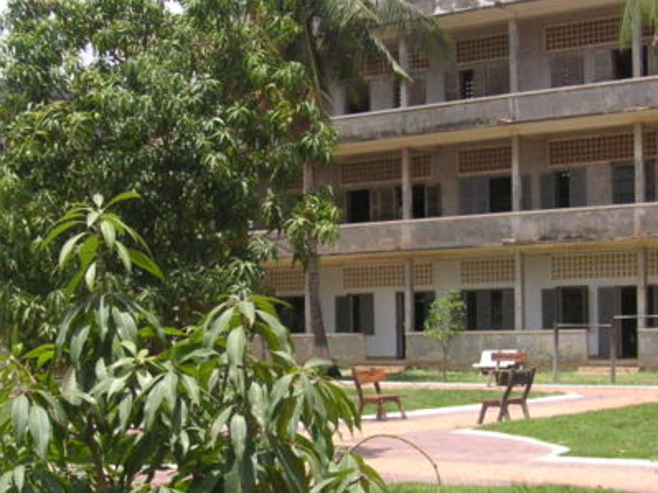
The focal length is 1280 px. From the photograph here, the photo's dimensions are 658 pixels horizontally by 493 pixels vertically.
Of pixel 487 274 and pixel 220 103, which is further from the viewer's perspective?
pixel 487 274

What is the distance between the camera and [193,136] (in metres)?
14.2

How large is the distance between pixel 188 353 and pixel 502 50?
4110cm

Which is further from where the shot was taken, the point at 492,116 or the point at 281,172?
the point at 492,116

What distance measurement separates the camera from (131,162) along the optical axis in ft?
45.7

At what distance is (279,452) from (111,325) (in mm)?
574

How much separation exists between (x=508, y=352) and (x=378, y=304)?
8.67 metres

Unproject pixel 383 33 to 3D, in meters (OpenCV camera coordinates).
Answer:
(1.74, -6.95, 42.94)

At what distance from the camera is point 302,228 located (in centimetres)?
1527

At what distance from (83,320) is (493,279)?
39222 mm

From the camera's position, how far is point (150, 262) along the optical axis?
10.3ft

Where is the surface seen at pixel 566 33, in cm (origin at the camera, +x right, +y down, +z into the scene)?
(742, -666, 4186)

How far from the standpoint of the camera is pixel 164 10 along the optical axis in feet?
52.0

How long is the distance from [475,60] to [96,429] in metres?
41.4

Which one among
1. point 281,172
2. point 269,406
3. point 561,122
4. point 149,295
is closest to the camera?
point 269,406

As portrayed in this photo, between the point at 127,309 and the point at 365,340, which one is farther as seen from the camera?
the point at 365,340

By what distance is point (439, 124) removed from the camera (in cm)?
4161

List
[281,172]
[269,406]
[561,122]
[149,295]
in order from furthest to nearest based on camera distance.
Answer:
[561,122] > [281,172] > [149,295] > [269,406]

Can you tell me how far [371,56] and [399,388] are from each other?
1075 cm

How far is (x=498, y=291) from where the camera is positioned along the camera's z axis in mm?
41862

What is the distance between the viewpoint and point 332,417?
2.90 m

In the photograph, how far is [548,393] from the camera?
28.4m

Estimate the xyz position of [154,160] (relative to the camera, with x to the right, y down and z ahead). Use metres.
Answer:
(-1.94, -0.95, 14.14)
